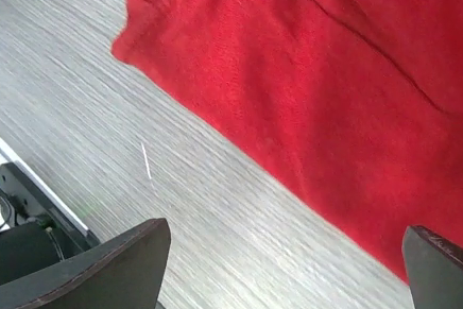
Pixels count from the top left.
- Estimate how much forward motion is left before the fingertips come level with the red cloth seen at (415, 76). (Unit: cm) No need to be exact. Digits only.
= 5
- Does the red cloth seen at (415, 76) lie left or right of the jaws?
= right
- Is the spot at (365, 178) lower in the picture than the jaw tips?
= no
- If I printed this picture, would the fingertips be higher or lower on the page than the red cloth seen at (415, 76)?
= lower
